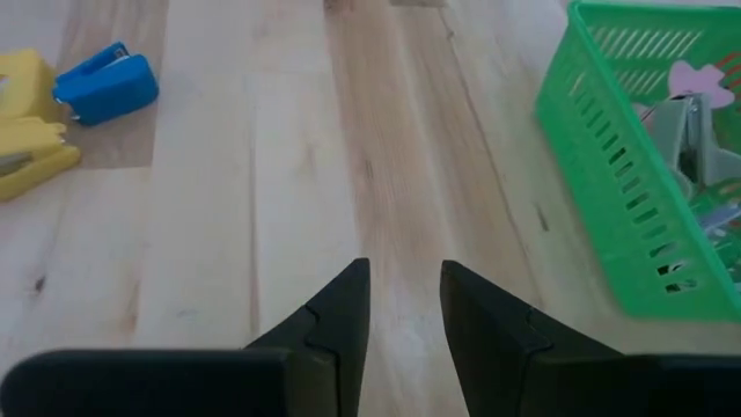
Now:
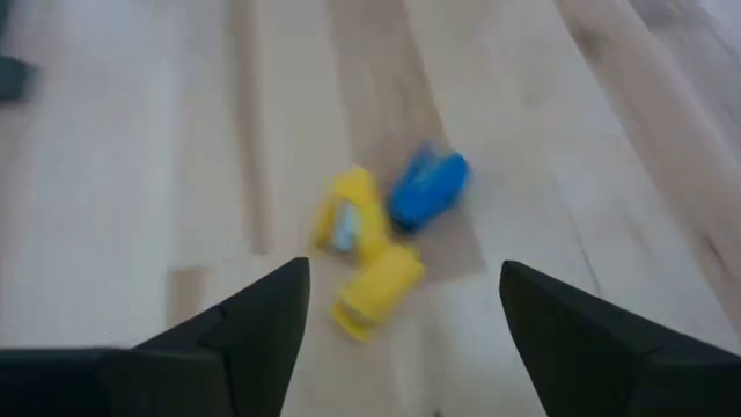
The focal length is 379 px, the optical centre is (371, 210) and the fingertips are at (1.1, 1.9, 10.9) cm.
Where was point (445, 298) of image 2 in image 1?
[94, 182]
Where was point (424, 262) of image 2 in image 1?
[75, 143]
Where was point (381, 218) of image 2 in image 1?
[34, 95]
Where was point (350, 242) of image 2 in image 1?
out of view
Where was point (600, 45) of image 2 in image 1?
[343, 3]
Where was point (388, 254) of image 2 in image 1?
[16, 121]
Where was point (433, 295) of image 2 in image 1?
[82, 178]
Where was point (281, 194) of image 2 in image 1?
out of view
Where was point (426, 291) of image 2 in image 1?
[76, 174]
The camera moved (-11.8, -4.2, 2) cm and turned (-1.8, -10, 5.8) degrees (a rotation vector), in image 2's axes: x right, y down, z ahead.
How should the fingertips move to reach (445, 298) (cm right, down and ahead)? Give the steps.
In image 1: (94, 182)
Lens distortion: small
With the camera's turn undone = (94, 182) rotated by (1.8, 10, -5.8) degrees = (183, 196)
Parallax in x = 183 - 445 = -262 px
Pixels from centre = 183 - 371 = -188 px
Depth = (focal length * move right - pixels from centre * move ahead) / parallax = (379 * (-11.8) - (-188) * 2) / (-262) = (-4472.2 - (-376)) / (-262) = -4096.2 / (-262) = 15.6 cm
Right of the camera = (x - centre x) * depth / focal length = (445 - 371) * 15.6 / 379 = 3.0 cm
Down from the camera = (y - centre y) * depth / focal length = (298 - 210) * 15.6 / 379 = 3.6 cm
From the fingertips = (right, down, depth) - fingertips = (3.0, 3.6, 15.6) - (1.1, 1.9, 10.9) = (1.9, 1.7, 4.7) cm
Would closing now pinch that exact spot? no
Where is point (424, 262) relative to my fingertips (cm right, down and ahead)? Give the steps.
In image 1: (75, 143)
Lens distortion: small
With the camera's turn undone = (75, 143) rotated by (1.8, 10, -5.8) degrees = (163, 163)
Parallax in x = 163 - 424 = -261 px
Pixels from centre = 163 - 371 = -208 px
Depth = (focal length * move right - pixels from centre * move ahead) / parallax = (379 * (-11.8) - (-208) * 2) / (-261) = (-4472.2 - (-416)) / (-261) = -4056.2 / (-261) = 15.5 cm
Right of the camera = (x - centre x) * depth / focal length = (424 - 371) * 15.5 / 379 = 2.2 cm
Down from the camera = (y - centre y) * depth / focal length = (262 - 210) * 15.5 / 379 = 2.1 cm
From the fingertips = (right, down, depth) - fingertips = (2.2, 2.1, 15.5) - (1.1, 1.9, 10.9) = (1.1, 0.2, 4.6) cm
Would closing now pinch that exact spot? no
